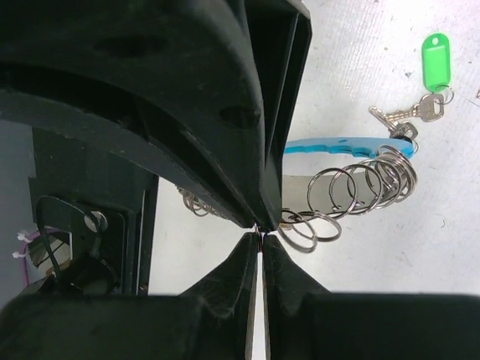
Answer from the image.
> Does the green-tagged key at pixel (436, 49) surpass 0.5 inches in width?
yes
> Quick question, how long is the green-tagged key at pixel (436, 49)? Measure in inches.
1.9 inches
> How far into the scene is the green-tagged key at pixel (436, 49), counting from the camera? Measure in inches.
11.3 inches
